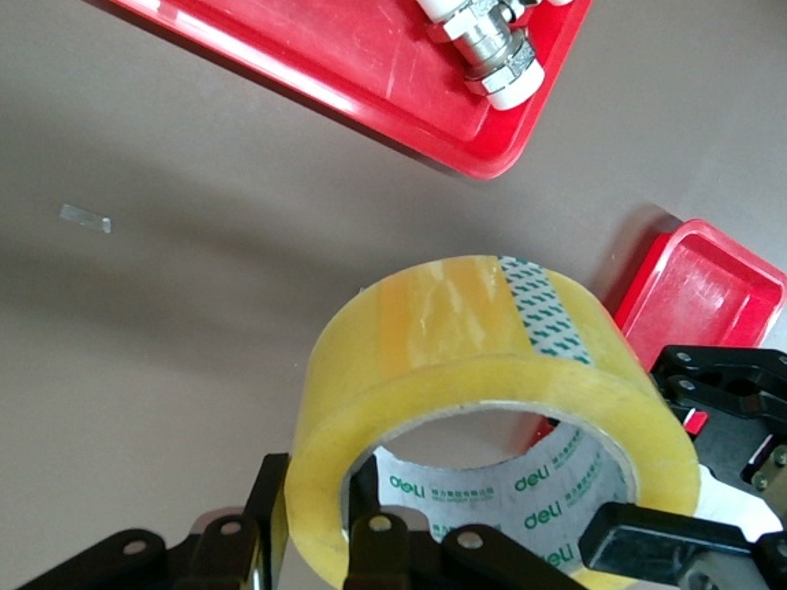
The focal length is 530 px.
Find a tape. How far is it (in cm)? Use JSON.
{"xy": [456, 336], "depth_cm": 12.8}
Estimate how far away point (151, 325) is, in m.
0.357
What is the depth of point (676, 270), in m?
0.569
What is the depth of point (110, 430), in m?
0.372
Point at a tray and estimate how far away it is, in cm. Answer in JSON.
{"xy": [346, 44], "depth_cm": 34.2}
